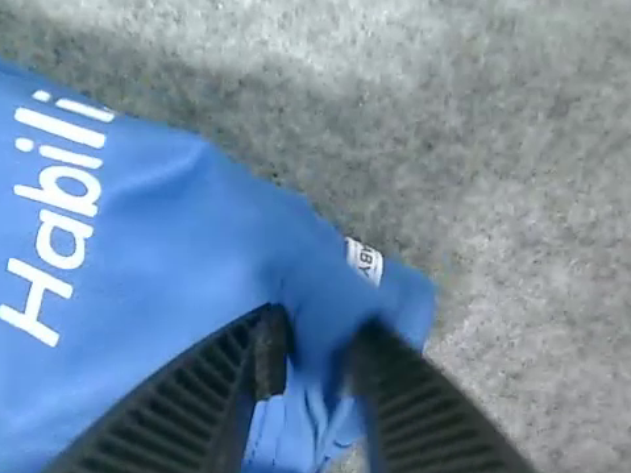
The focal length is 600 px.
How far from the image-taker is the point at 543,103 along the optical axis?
0.160 meters

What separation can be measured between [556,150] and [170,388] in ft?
0.397

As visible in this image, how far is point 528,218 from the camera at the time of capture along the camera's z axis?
17.3cm

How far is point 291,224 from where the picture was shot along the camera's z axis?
14.5cm

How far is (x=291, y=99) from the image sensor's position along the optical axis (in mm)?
160

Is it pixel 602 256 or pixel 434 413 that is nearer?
pixel 434 413

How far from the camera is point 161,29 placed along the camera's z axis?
0.153m

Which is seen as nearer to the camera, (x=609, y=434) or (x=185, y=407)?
(x=185, y=407)

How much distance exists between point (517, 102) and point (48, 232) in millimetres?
125

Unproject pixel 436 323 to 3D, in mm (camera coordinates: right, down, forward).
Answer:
(38, 27, 188)

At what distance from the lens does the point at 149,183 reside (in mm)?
140

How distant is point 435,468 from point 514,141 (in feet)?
0.344

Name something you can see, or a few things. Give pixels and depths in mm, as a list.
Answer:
- blue shirt (91, 306): 150 mm

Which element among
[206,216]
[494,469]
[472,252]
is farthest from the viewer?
[472,252]

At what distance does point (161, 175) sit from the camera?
0.459ft

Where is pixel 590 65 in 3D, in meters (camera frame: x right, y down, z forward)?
(0.072, -0.045, 0.156)

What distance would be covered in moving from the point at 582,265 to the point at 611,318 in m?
0.022

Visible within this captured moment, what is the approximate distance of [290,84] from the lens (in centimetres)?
15.9
